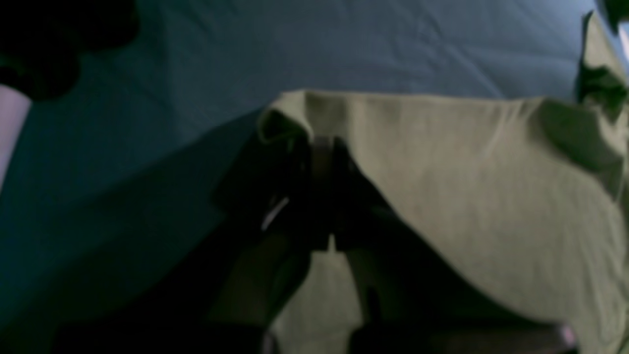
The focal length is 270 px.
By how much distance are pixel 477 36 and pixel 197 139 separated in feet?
0.74

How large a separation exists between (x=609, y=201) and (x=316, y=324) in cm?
32.2

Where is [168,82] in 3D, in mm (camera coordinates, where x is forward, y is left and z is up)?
(114, 65, 42)

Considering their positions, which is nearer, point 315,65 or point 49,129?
point 49,129

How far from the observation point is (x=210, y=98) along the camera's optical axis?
12.0 cm

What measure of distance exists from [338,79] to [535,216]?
0.632 ft

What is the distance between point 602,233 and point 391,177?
0.829 feet

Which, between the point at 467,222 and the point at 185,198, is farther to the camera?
the point at 467,222

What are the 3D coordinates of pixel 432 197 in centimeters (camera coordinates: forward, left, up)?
(16.5, -7.0, -1.1)

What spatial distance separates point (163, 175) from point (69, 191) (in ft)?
0.10

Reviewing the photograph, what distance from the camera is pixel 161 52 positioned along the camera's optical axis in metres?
0.11

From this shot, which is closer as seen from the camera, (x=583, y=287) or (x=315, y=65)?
(x=315, y=65)

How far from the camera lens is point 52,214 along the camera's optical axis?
0.09 m

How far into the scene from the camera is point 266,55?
0.442ft

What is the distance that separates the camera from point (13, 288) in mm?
85

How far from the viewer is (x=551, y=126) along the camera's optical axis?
9.04 inches

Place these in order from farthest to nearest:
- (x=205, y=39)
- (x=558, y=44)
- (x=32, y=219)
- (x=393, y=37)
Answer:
(x=558, y=44) → (x=393, y=37) → (x=205, y=39) → (x=32, y=219)

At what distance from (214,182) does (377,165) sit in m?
0.09

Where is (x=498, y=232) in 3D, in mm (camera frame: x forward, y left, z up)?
(189, -127, -37)

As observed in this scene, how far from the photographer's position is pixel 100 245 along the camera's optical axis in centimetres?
9.7

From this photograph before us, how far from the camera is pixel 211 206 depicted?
0.11m

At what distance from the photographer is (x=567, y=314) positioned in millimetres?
212

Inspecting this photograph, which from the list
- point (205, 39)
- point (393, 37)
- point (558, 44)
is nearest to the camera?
point (205, 39)
